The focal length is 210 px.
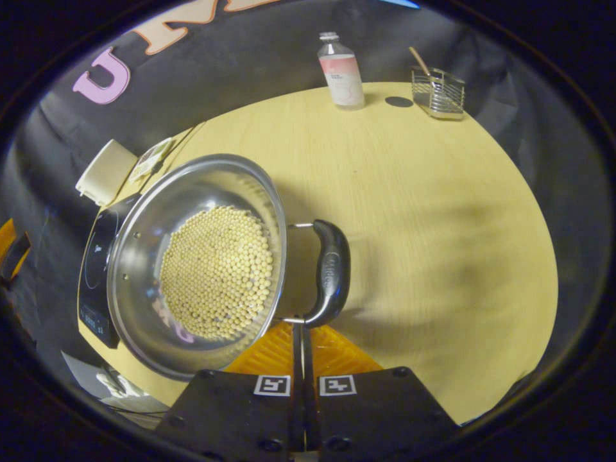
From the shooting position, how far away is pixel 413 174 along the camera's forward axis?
218mm

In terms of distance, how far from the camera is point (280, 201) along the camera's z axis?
0.15m

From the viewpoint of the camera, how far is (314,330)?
4.77 inches

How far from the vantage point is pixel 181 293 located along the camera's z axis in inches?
8.62

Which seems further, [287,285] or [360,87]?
[360,87]

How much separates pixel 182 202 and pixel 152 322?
19.6 centimetres

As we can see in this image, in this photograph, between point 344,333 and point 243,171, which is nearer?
point 344,333

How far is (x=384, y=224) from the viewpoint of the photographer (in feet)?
0.66

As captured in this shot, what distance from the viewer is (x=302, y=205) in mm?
239

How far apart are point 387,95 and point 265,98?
1.003 feet

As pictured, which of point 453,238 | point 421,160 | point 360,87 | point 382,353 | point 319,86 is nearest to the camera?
point 382,353

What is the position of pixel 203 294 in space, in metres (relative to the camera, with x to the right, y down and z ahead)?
(-0.125, 0.086, 0.212)

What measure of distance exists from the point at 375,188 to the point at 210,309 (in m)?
0.25

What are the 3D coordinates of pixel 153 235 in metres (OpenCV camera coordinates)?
(-0.232, 0.007, 0.246)

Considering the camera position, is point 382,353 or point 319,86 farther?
point 319,86

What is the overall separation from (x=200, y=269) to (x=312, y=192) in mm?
178

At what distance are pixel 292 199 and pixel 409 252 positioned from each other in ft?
0.49

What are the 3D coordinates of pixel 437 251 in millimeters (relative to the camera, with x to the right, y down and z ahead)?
(127, 21, 171)

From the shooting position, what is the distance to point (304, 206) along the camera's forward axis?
0.24m

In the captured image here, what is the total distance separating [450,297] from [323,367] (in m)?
0.14

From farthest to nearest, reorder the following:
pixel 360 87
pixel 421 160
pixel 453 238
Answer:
pixel 360 87 > pixel 421 160 > pixel 453 238

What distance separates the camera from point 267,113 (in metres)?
0.38

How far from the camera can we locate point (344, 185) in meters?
0.24
